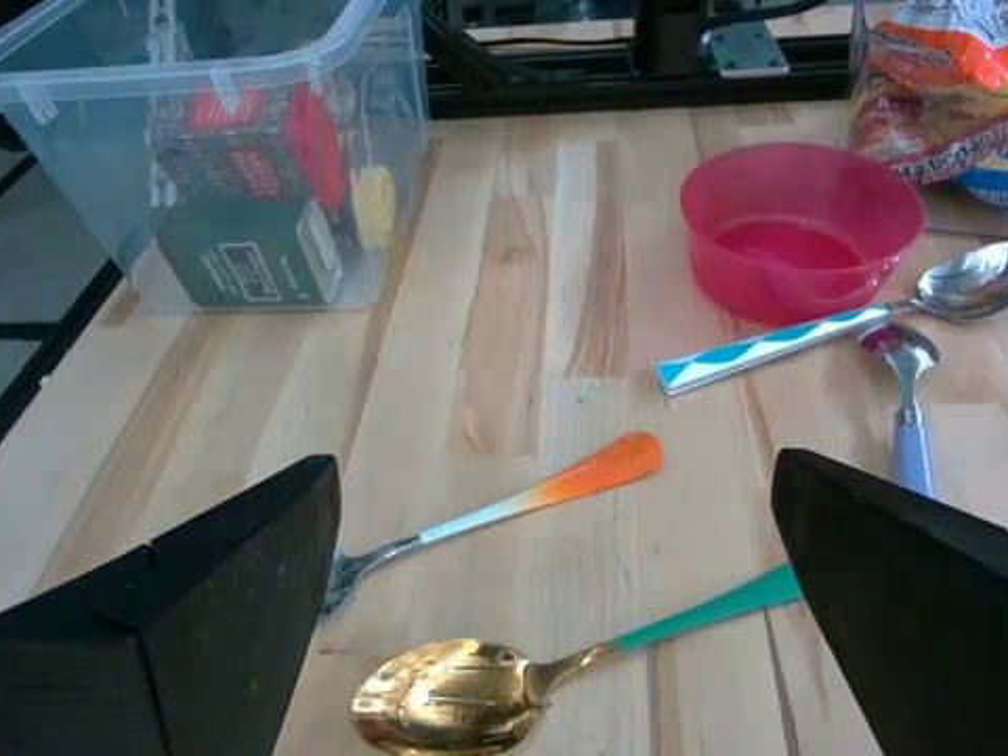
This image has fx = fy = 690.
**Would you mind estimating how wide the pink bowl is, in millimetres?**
114

